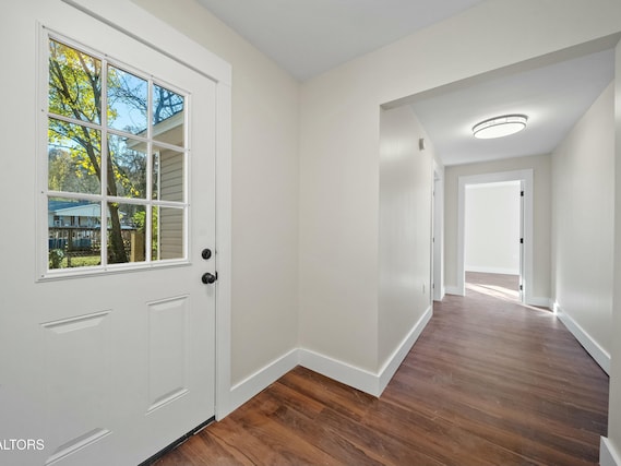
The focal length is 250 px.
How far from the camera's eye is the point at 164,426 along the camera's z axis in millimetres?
1243

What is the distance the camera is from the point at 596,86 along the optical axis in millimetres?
2283

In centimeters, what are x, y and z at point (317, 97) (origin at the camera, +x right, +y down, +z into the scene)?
(4, -110, 207)

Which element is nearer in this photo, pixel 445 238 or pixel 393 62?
pixel 393 62

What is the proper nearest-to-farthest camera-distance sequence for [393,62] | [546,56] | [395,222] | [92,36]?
[92,36] < [546,56] < [393,62] < [395,222]

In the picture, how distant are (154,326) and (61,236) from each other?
56 cm

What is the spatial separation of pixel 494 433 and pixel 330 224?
159 centimetres

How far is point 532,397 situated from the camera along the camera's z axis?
6.20 feet

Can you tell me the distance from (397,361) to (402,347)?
156 mm

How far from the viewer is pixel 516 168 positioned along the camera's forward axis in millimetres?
4389

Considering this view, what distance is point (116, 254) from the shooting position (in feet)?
3.61

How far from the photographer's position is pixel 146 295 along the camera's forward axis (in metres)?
1.18

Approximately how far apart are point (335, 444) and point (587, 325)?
2.98 metres

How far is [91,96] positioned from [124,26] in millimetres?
357

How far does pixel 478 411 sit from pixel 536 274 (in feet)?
11.8

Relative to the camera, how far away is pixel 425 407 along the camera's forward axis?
5.64ft

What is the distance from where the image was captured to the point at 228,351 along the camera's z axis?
1541 mm

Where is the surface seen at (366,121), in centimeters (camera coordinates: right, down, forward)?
(38, -79, 184)

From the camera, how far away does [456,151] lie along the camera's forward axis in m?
4.01

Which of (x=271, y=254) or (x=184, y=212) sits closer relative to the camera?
(x=184, y=212)

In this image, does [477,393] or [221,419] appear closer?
[221,419]

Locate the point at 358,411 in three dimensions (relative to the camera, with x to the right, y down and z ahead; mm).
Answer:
(294, 1136, 1639)

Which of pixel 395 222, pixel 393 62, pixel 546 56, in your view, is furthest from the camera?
pixel 395 222
